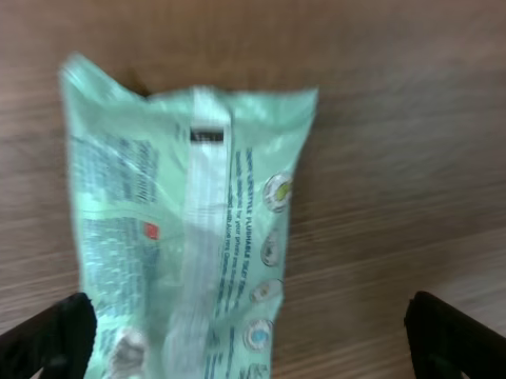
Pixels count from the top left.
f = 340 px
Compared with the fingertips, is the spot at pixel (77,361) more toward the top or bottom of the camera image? Bottom
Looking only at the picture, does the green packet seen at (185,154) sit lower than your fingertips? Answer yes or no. No
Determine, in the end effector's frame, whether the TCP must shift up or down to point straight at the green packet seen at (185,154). Up
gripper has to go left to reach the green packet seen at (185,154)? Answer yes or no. Yes
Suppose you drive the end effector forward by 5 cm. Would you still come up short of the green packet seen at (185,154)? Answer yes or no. No
